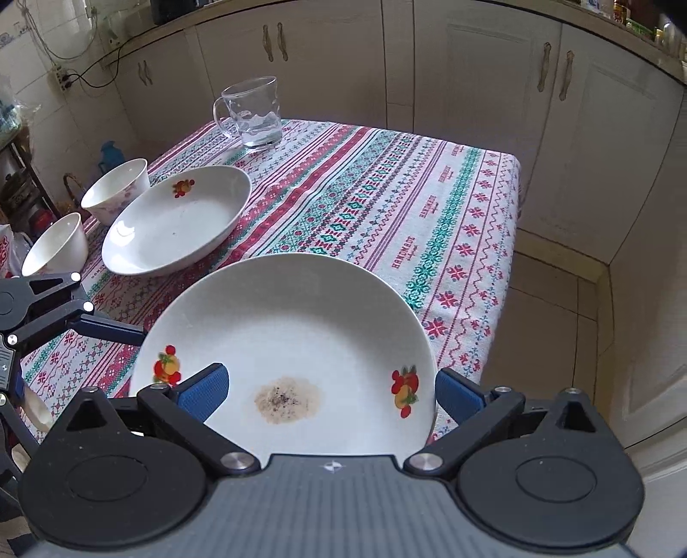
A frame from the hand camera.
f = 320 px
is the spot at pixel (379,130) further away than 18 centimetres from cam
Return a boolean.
true
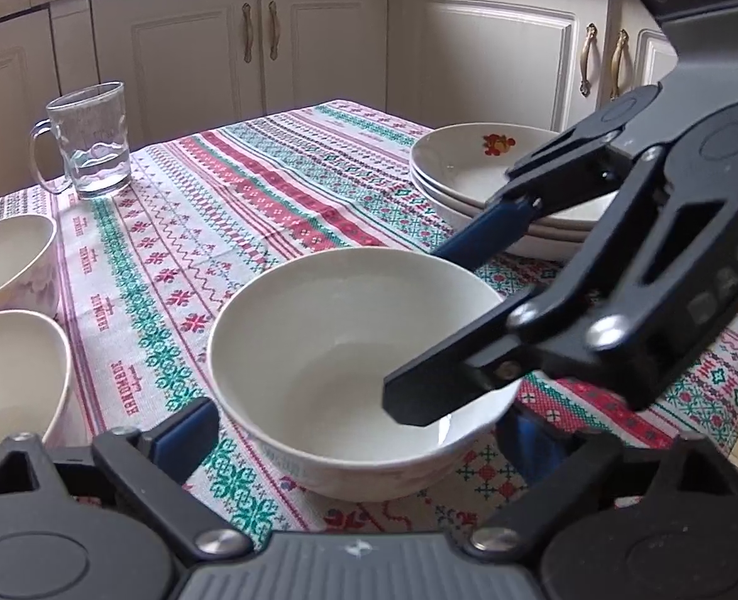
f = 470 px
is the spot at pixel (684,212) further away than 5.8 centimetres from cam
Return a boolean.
true
